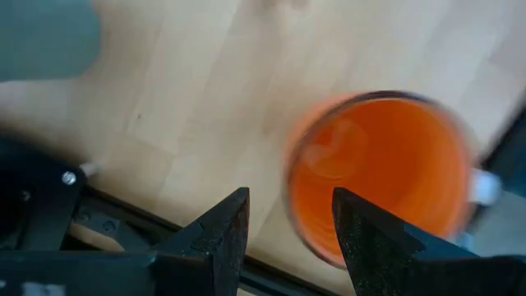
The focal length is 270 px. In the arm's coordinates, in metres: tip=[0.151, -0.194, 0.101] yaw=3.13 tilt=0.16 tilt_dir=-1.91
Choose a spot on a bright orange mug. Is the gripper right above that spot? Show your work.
Bright orange mug: pixel (376, 144)
Where the gripper would land: (270, 146)
Error right in the image ~ 0.085 m
Error up in the image ~ 0.003 m
Image right, in the arm's axes = (cos(yaw), sin(yaw)) = (cos(3.13), sin(3.13)) = (-1.000, 0.012)
Image up, in the arm's axes = (-sin(yaw), cos(yaw)) = (-0.012, -1.000)
Move = error right * image right + error up * image up = 0.085 * (-1.000, 0.012) + 0.003 * (-0.012, -1.000) = (-0.085, -0.002) m
Target = tip + move = (0.151, -0.194) + (-0.085, -0.002) = (0.066, -0.196) m
Distance to move = sqrt((-0.085)**2 + (-0.002)**2) = 0.085 m
Lined up (within 0.02 m)? 0.085 >= 0.02, so no
